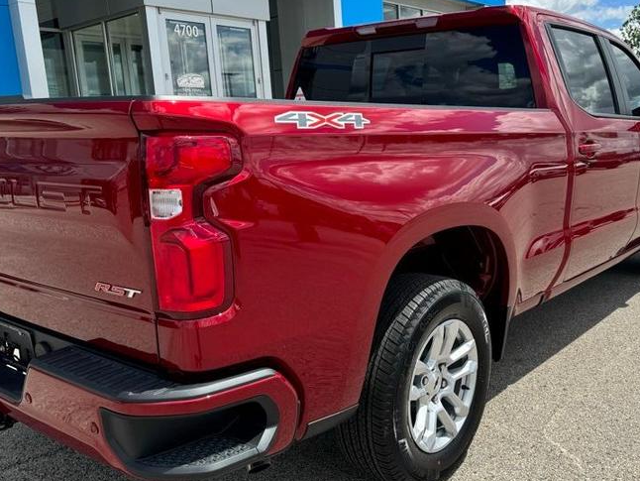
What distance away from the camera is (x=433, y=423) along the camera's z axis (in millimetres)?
2675

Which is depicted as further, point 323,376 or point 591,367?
point 591,367

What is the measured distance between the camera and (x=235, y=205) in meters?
1.86

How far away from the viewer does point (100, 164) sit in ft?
6.32

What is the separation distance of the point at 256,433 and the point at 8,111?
1.21 metres

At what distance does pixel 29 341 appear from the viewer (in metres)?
2.39

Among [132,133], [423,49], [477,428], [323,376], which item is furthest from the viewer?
[423,49]

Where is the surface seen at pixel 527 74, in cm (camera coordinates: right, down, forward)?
(104, -83, 342)

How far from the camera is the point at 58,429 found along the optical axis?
2.11 meters

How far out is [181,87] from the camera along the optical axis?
37.6 feet

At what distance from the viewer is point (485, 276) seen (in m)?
3.09

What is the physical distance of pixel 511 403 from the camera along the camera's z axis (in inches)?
137

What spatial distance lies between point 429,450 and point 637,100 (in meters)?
3.10

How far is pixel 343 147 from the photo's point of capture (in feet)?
6.99

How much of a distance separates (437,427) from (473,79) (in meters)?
1.82

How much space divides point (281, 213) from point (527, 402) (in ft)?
6.98

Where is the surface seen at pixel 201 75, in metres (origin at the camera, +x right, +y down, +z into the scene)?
(-1.96, -2.73, 11.75)

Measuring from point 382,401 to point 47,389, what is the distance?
1.09m

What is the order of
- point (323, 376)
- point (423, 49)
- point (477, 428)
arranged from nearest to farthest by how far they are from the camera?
1. point (323, 376)
2. point (477, 428)
3. point (423, 49)

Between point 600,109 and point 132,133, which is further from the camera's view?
point 600,109

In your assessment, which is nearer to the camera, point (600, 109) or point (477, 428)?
point (477, 428)

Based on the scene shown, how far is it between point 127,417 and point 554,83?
8.59ft

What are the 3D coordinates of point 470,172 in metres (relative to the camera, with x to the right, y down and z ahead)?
(0.59, -0.27, 2.68)
